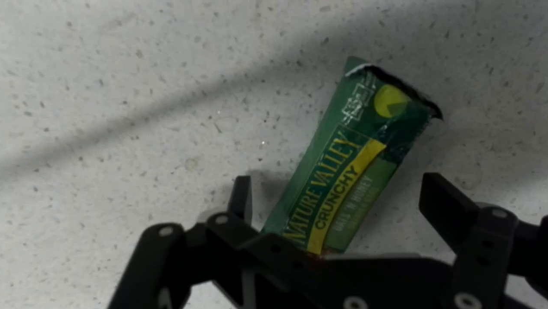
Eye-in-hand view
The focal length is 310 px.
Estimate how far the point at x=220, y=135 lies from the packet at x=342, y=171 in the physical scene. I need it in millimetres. Roughly 63 millimetres
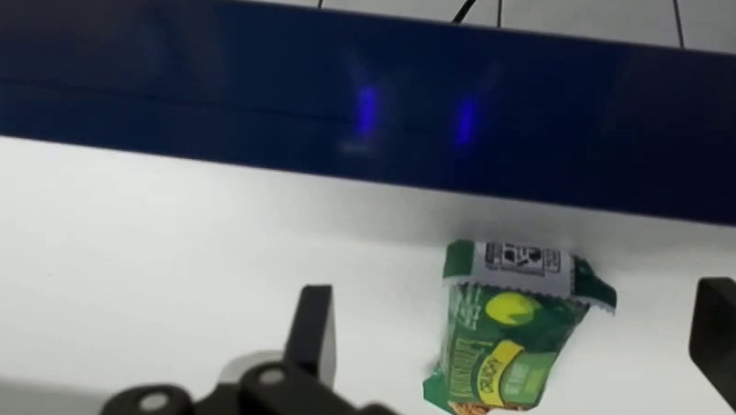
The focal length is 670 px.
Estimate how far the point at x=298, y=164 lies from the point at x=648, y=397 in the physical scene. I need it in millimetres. Roughly 200 millimetres
